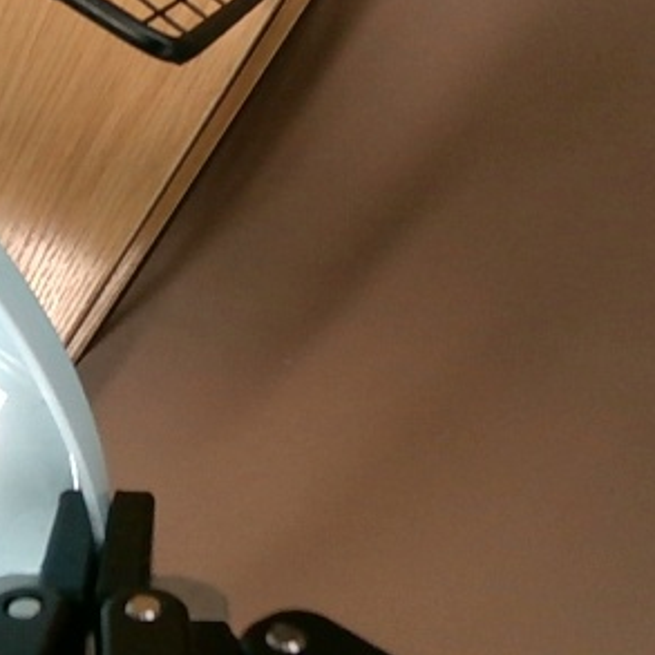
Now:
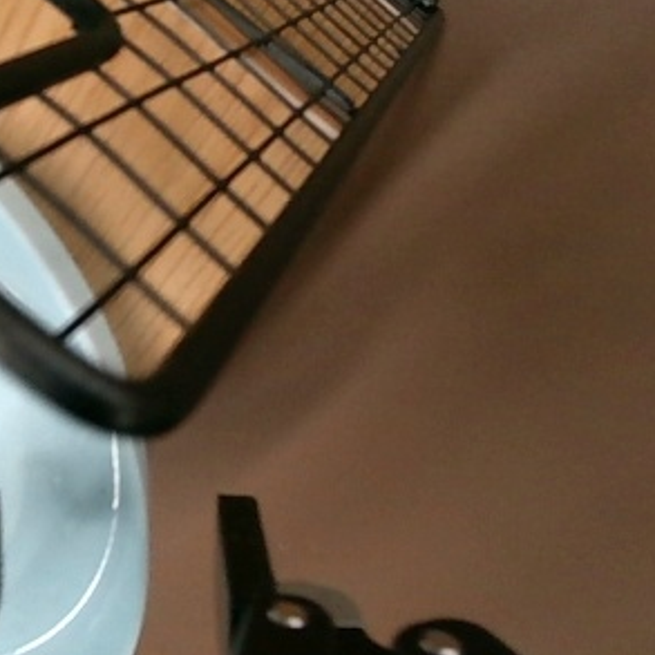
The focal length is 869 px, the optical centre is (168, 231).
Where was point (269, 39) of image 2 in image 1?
out of view
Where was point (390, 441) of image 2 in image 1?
[362, 261]
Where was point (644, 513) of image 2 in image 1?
[564, 290]
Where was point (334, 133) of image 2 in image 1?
out of view
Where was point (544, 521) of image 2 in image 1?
[489, 309]
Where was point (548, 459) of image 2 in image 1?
[487, 257]
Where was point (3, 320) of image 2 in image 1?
[113, 12]
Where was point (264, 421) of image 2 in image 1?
[261, 259]
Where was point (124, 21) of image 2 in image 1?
out of view
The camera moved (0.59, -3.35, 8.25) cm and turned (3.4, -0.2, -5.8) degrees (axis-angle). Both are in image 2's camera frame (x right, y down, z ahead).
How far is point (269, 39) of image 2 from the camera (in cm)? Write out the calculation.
Same point in image 1: out of view, so can't triangulate
Estimated depth ≈ 15.0 cm
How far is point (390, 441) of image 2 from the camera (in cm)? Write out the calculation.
Same point in image 1: (362, 261)
Lens distortion: small
Corrected for the turn = (362, 261) rotated by (-3.4, 0.2, 5.8) degrees = (359, 333)
Shift in y = 333 − 441 = -108 px
Pixels from centre = 333 − 231 = 102 px
Depth = (focal length × move down − pixels from centre × move ahead) ÷ shift = (869 × (-3.35) − 102 × 8.25) ÷ (-108) = (-2911.15 − 841.5) ÷ (-108) = -3752.65 ÷ (-108) = 34.7 cm
